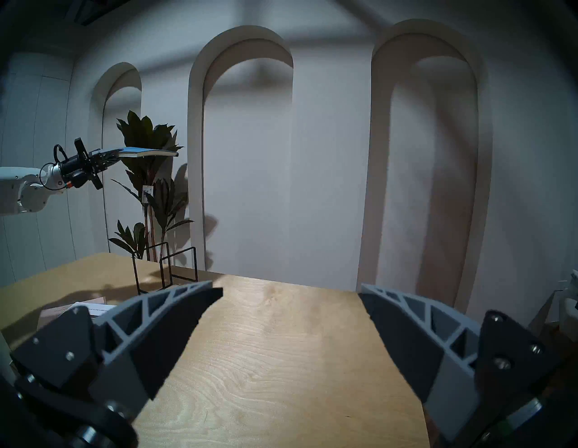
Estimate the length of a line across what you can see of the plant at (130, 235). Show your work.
Real size ~ 22.7 cm
Opposite edges: (118, 229), (146, 243)
Size in pixels = sqrt((146 - 118)**2 + (243 - 229)**2) = 31 px
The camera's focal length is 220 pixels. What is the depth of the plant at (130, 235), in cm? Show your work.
Depth = focal length * real size / size in pixels = 220 * 22.7 / 31 = 161.1 cm
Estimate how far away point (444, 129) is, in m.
1.34
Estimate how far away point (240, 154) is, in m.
1.71
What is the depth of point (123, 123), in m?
1.26
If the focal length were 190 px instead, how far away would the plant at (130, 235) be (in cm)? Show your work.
Depth = focal length * real size / size in pixels = 190 * 22.7 / 31 = 139.1 cm
